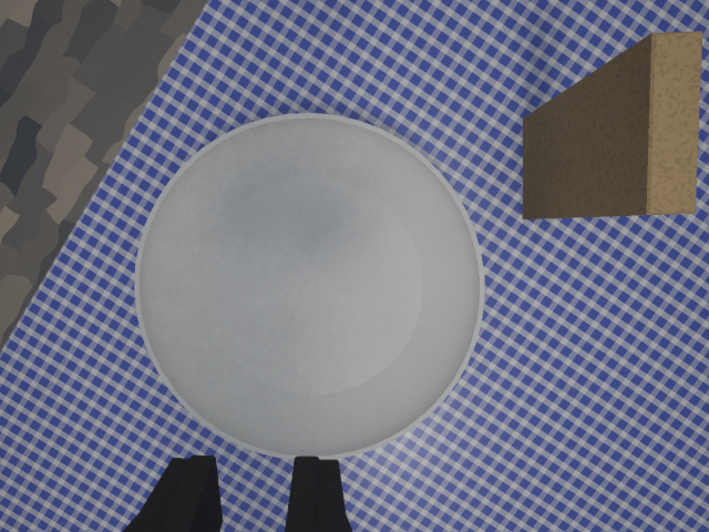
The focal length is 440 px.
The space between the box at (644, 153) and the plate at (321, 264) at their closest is 3.5 cm.
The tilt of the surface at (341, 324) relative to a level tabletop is 0°.
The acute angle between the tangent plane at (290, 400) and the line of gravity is 64°.
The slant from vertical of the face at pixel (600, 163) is 0°.
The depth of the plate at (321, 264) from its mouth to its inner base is 2.0 cm.
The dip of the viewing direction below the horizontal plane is 85°.
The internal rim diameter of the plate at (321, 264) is 18.7 cm.
